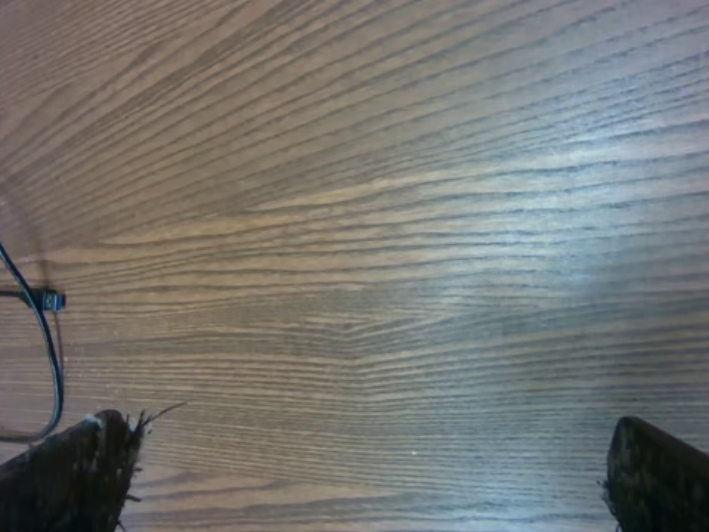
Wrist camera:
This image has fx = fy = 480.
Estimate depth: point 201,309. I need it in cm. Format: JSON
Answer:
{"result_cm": 31.1}
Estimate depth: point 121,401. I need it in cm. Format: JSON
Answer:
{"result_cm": 35.2}
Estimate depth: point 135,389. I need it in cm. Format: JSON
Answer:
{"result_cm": 34.4}
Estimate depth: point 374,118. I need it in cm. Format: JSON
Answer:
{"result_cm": 24.7}
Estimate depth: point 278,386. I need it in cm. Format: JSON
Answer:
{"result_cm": 28.5}
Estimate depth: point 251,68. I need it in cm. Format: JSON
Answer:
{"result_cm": 28.3}
